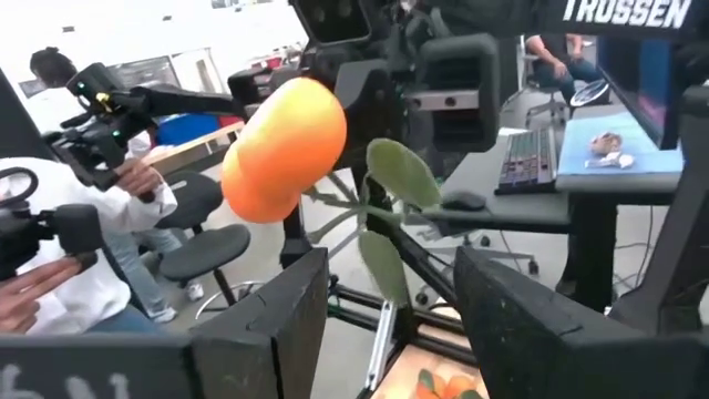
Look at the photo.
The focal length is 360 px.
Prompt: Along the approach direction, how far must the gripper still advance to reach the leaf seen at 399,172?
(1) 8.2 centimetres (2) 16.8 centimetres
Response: (1) 8.2 centimetres

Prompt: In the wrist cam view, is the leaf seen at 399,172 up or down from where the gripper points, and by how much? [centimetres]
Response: up 0.5 centimetres

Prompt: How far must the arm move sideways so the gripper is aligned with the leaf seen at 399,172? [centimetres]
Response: right 0.9 centimetres

